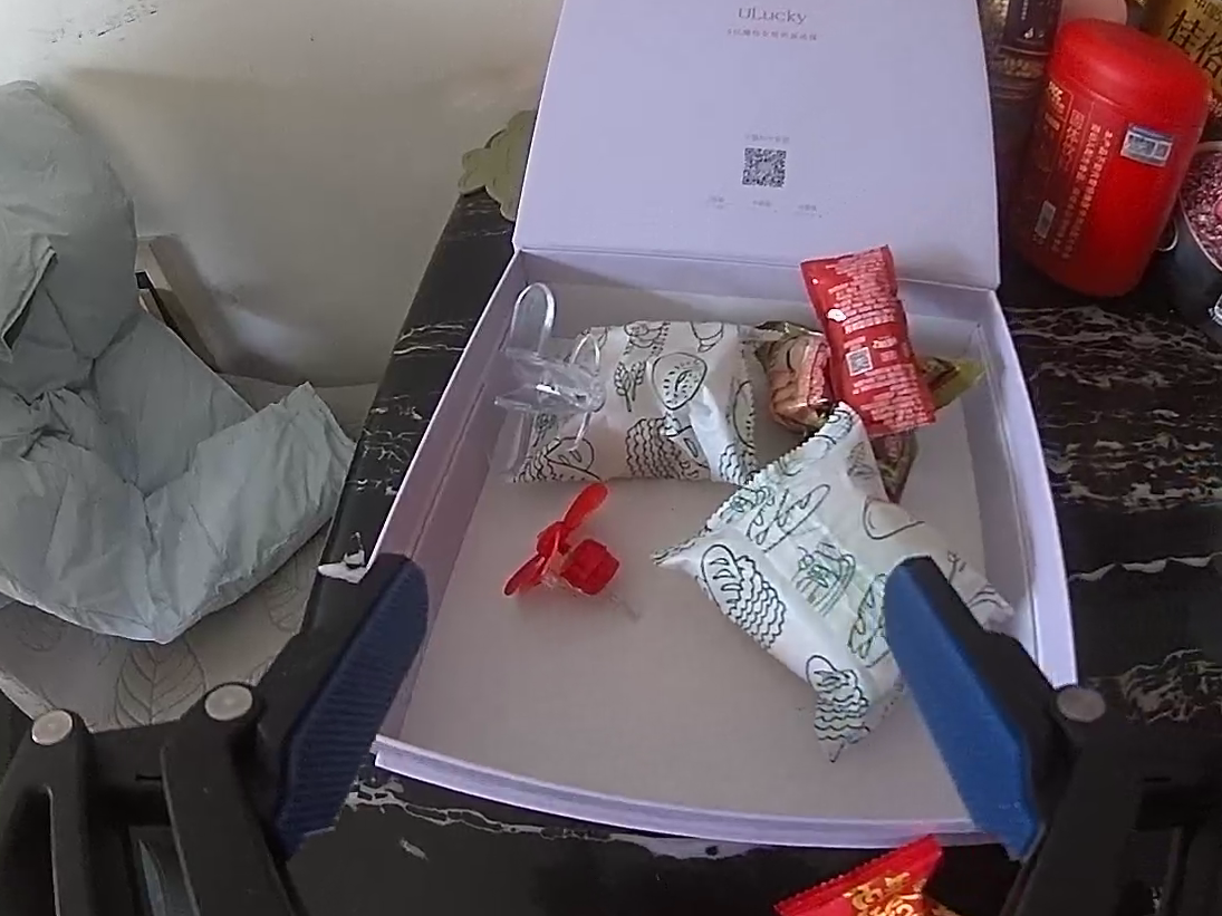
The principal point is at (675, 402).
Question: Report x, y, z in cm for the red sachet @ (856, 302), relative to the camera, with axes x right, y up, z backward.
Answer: 7.7, 2.6, -25.9

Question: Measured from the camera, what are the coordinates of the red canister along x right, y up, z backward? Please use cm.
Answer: 24.2, 13.5, -27.9

